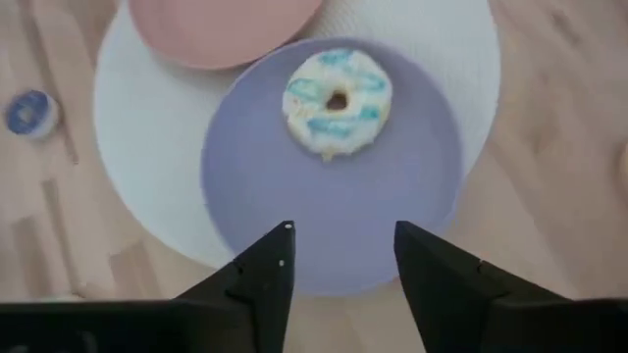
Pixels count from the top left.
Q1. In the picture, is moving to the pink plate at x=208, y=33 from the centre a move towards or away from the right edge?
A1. away from

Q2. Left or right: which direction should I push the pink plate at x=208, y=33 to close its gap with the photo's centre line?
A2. right

